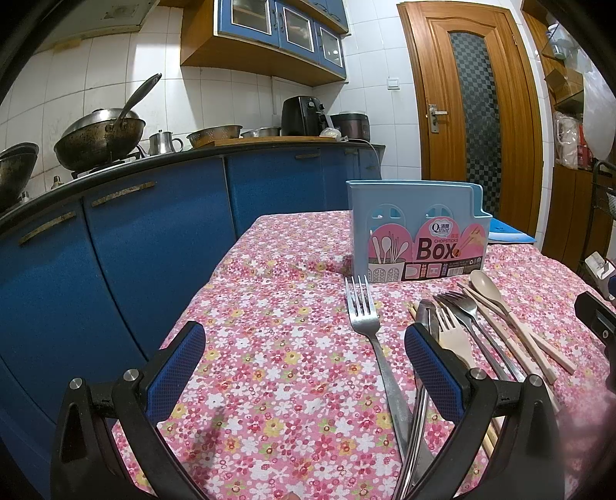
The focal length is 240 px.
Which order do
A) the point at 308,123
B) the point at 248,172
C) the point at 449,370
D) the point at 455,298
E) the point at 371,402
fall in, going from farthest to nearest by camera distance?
the point at 308,123 → the point at 248,172 → the point at 455,298 → the point at 371,402 → the point at 449,370

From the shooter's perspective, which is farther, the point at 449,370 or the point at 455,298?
the point at 455,298

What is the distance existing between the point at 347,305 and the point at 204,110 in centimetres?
116.5

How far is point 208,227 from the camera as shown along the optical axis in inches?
22.30

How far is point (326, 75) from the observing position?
1.242m

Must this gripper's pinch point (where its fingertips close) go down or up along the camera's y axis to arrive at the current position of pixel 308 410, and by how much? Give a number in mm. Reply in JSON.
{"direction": "down", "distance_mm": 62}

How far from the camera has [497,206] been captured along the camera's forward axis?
43.62 inches

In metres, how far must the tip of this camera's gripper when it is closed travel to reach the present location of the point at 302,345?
0.063

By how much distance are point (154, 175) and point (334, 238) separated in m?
0.408

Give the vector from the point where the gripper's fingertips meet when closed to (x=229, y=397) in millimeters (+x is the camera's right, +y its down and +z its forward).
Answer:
(-54, 63, 8)

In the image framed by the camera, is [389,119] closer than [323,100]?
Yes

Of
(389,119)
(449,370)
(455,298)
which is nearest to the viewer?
(449,370)

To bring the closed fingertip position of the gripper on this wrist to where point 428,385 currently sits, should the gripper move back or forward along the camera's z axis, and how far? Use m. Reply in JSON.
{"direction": "back", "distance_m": 0.055}

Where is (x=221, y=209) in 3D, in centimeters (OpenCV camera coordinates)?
(-22.7, -12.6, 59.3)

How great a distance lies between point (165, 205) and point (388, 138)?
1.456m

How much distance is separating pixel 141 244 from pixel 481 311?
58.9 centimetres

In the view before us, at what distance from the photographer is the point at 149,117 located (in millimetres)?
711

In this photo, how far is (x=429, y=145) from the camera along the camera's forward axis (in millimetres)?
1176

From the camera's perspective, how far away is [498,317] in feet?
0.555

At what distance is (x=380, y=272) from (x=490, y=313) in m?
0.134

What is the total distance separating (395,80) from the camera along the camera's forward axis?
3.870 feet

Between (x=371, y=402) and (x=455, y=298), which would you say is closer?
(x=371, y=402)

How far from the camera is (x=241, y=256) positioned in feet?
1.146

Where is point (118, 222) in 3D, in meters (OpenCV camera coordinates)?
(-0.389, -0.070, 0.370)

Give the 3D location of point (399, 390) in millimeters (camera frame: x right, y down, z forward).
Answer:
(61, 89, 130)

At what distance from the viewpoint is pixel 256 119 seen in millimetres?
1192

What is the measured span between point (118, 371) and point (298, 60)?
1.539m
